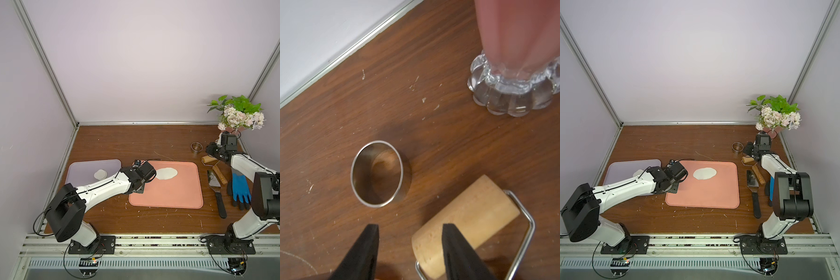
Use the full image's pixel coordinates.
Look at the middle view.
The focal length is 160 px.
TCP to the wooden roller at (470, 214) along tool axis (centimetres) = 4
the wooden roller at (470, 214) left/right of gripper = right
